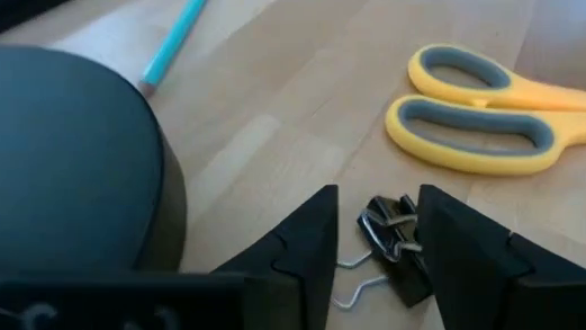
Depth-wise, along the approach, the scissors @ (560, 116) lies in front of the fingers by 5.8 centimetres.
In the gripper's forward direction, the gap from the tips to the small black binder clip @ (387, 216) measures 1.4 centimetres.
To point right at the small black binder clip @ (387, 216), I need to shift 0.7 centimetres right and 1.3 centimetres down.
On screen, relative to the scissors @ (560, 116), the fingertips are lower.
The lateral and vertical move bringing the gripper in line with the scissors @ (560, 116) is 8.8 centimetres right and 1.1 centimetres up.
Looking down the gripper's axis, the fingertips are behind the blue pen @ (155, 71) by 7.4 centimetres.
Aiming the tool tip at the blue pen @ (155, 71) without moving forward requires 9.5 centimetres left and 2.8 centimetres up.
